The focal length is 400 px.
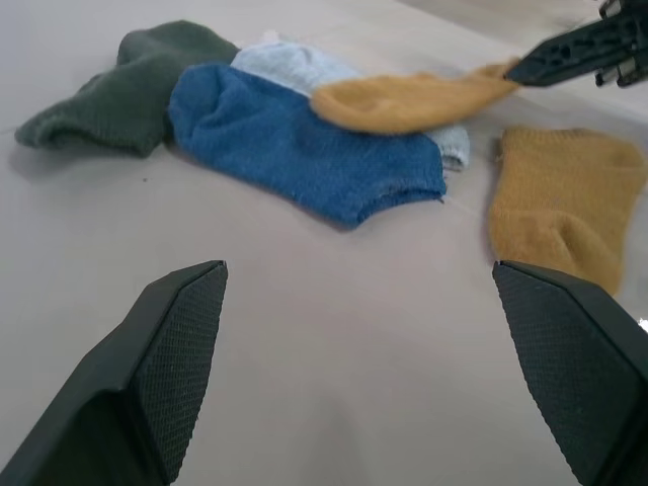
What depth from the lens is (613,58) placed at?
247mm

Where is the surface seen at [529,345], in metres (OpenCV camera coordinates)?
(0.044, 0.022, 0.086)

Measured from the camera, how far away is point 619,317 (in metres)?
0.066

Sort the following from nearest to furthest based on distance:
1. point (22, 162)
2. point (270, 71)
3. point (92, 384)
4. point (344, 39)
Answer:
point (92, 384)
point (22, 162)
point (270, 71)
point (344, 39)

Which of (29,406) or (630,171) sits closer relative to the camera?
(29,406)

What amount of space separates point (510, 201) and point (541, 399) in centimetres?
16.2

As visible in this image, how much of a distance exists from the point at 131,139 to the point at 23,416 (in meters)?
0.146

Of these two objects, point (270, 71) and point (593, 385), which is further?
point (270, 71)

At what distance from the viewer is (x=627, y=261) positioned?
205mm

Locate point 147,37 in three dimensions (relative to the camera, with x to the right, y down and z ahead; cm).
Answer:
(-12.2, -14.1, 26.9)

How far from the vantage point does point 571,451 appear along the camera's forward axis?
7.2cm

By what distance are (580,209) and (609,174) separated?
0.051m

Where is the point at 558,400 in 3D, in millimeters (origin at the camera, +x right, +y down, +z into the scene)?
(44, 30, 75)

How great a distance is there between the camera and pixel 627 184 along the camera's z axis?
0.246 metres

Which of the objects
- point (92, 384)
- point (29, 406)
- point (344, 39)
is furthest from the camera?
point (344, 39)

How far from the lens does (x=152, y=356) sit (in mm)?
61

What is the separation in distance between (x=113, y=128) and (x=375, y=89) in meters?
0.158

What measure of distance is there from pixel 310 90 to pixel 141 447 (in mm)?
241

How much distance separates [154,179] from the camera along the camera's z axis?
8.38 inches

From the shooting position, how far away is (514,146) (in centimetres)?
25.9

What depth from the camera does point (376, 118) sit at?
23.0 centimetres

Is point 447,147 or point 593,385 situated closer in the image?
point 593,385

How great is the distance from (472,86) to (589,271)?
0.150 m
